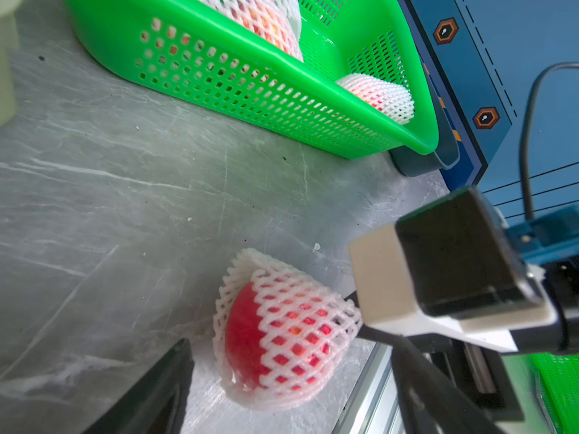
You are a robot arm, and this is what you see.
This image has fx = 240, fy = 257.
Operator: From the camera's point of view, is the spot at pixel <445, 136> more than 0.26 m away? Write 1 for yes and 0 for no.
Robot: 1
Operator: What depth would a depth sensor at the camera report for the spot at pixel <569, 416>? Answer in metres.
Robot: 0.570 m
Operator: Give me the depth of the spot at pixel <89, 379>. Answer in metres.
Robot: 0.127 m
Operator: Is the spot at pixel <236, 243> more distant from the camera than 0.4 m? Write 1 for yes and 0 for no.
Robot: 0
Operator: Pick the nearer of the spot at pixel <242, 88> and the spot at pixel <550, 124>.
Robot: The spot at pixel <242, 88>
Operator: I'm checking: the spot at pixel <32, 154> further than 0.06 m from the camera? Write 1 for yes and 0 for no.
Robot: 1
